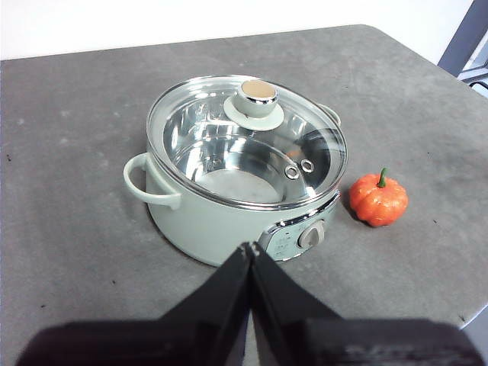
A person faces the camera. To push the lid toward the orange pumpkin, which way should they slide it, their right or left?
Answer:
Left.
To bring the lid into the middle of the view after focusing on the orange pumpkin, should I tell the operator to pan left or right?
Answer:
Left.
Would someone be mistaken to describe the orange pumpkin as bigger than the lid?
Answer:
Yes.
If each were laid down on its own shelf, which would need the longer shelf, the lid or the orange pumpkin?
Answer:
The lid.
